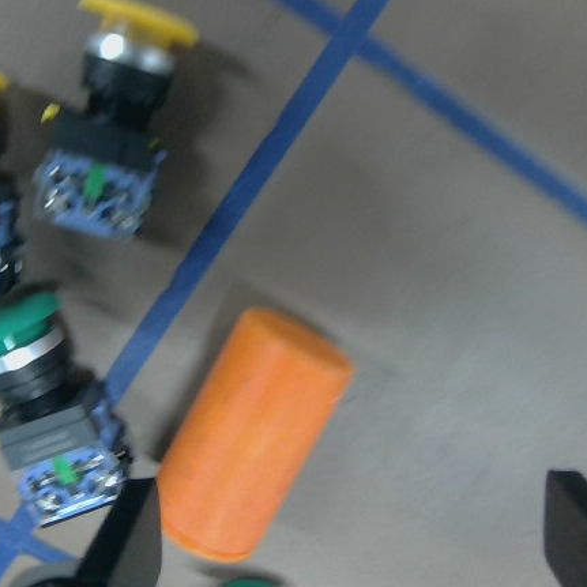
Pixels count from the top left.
To aim at the orange cylinder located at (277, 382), where should the TCP go, across and up or down? Answer in meters. Return JSON. Count right and up as positive.
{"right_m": -0.020, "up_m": 0.011}

How far forward is the green button located at (4, 328), measured from the fingertips along where the gripper points? Answer in meters. Return JSON.
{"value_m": 0.054}

how far do I still have to push forward to be even with the orange cylinder
Answer in meters. Return JSON.
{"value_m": 0.055}

Sideways, where's the green button located at (4, 328) compared to the fingertips? Answer in meters. Return JSON. Use signs: + is right.
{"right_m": -0.111}

How far is the green button located at (4, 328) from the tool's pointing line, up or down, in the wrist camera image? Answer in meters. Return JSON. Count up as positive.
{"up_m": 0.029}

